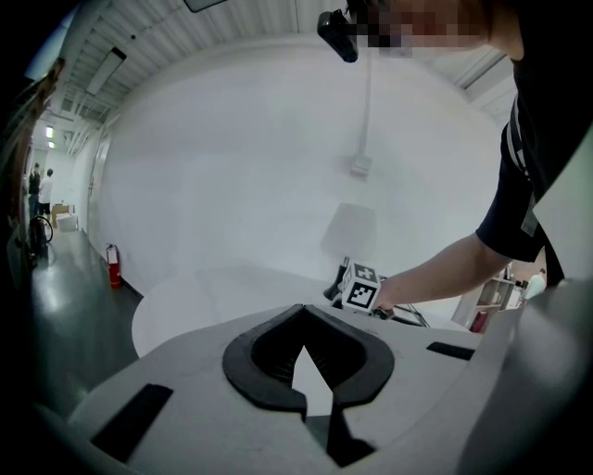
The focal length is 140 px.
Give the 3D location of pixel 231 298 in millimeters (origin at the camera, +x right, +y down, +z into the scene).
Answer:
(-212, 192, 390)

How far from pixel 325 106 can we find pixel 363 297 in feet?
2.85

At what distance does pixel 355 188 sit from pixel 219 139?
0.78 meters

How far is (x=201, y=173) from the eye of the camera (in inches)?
26.17

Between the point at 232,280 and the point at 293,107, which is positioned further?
the point at 293,107

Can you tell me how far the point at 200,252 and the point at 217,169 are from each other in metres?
0.48

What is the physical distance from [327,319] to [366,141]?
2.596 ft

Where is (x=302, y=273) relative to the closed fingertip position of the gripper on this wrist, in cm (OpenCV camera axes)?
(0.6, 12.6, 56.1)

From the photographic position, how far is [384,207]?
2.000 feet

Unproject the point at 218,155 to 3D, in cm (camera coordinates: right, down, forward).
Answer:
(-44.7, -44.6, 64.7)

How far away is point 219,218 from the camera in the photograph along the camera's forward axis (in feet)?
2.23

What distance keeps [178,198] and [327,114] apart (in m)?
0.98

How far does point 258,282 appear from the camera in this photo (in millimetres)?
532

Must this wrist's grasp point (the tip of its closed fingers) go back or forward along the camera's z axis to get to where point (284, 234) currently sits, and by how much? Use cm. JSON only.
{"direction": "forward", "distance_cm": 55.0}

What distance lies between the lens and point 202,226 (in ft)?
2.27

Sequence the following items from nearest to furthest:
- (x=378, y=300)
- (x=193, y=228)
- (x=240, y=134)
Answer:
1. (x=378, y=300)
2. (x=240, y=134)
3. (x=193, y=228)

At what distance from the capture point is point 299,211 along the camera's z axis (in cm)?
64.4

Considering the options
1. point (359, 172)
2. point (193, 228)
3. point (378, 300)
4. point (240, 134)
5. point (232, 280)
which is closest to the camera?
point (378, 300)

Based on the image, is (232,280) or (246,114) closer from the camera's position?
(232,280)

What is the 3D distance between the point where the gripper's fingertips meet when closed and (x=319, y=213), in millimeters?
557

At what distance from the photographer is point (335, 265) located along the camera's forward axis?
0.66m

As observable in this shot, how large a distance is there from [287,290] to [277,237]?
25.9cm

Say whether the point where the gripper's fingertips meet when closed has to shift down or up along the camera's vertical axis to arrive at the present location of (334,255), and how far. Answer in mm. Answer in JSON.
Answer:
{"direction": "down", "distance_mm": 38}

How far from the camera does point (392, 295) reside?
0.870 ft

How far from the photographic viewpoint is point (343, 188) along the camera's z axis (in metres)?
0.62

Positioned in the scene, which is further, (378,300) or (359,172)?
(359,172)

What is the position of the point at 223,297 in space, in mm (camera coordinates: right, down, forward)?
(-233, 187, 382)
